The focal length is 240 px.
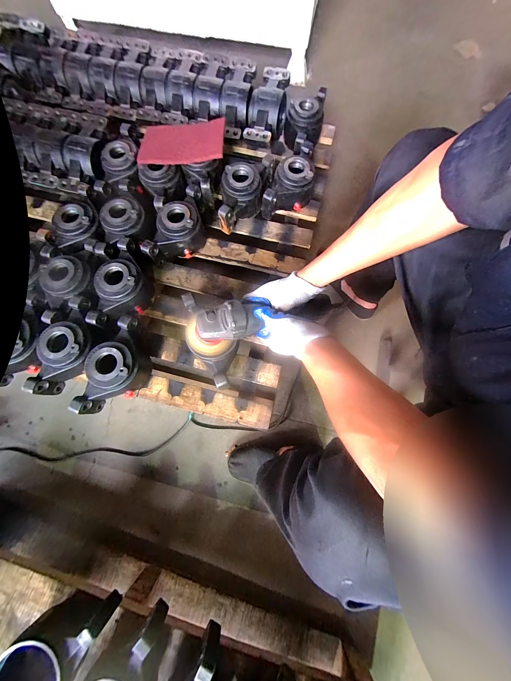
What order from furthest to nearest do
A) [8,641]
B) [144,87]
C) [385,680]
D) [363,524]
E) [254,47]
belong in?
[254,47], [144,87], [385,680], [8,641], [363,524]

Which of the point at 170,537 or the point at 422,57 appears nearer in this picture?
the point at 170,537

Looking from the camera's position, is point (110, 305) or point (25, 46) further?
point (25, 46)

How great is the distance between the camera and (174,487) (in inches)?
24.95

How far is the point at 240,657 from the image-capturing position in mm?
442

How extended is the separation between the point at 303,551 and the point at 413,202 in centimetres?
38.8

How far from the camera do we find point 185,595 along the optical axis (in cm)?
56.1

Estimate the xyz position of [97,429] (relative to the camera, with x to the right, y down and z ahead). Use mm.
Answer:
(-439, 246, 665)

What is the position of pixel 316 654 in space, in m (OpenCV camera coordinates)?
(0.138, 0.715, 0.546)

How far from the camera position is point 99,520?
1.983 ft

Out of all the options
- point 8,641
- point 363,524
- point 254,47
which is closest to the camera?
point 363,524

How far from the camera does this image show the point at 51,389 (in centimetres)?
55.6

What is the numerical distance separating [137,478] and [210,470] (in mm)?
193

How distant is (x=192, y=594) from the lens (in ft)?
1.852

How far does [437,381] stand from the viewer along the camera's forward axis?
16.00 inches

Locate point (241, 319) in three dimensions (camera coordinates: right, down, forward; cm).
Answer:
(-2.5, -3.8, 43.3)

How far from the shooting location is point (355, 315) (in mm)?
749

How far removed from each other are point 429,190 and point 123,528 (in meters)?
0.903

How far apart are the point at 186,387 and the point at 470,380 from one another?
0.529 m

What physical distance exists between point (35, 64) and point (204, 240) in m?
0.789

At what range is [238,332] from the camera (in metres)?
0.436

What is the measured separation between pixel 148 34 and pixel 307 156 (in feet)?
3.124
